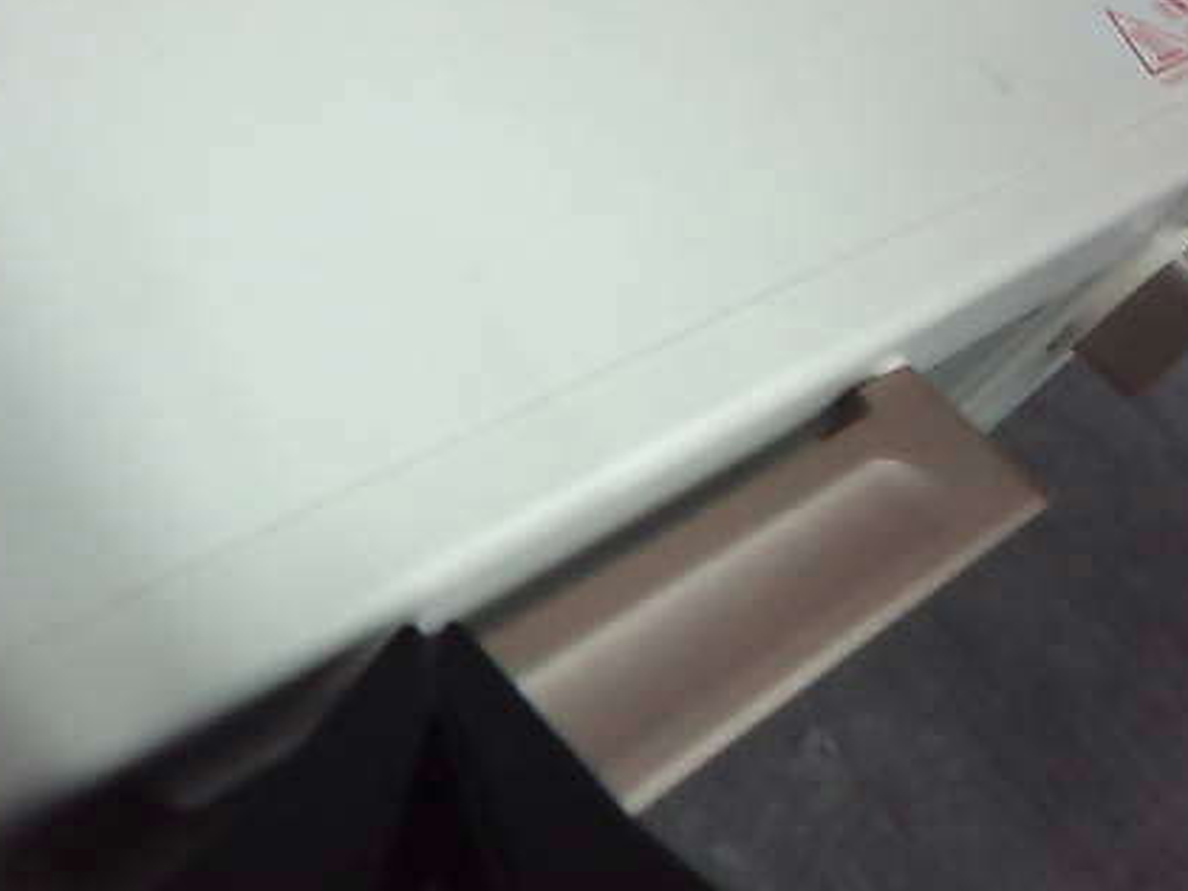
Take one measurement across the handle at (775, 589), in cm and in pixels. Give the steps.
Physical span ≈ 2.3 cm
Edges: (710, 501), (833, 667)
Span in pixels = √((833 - 710)² + (667 - 501)²) = 207 px
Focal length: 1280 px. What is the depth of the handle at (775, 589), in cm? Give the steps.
Depth = focal length × physical span / span in pixels = 1280 × 2.3 / 207 = 14.2 cm
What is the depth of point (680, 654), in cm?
13.8
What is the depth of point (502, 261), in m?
0.149
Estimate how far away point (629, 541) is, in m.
0.151
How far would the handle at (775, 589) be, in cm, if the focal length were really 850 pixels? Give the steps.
Depth = focal length × physical span / span in pixels = 850 × 2.3 / 207 = 9.4 cm
